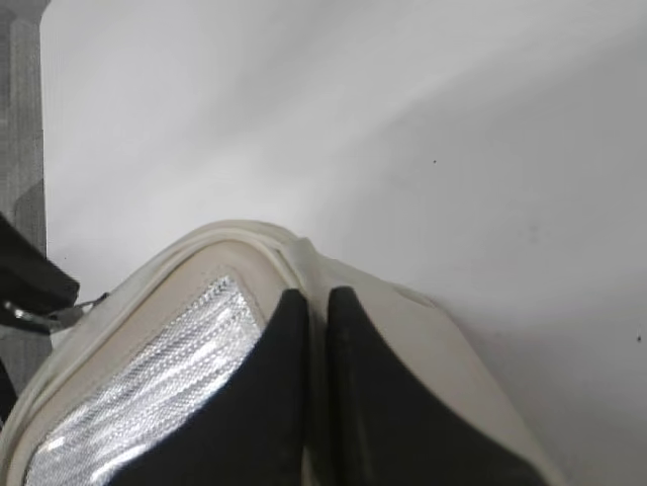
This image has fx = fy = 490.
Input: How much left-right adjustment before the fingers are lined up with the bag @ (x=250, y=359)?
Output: 0.013 m to the left.
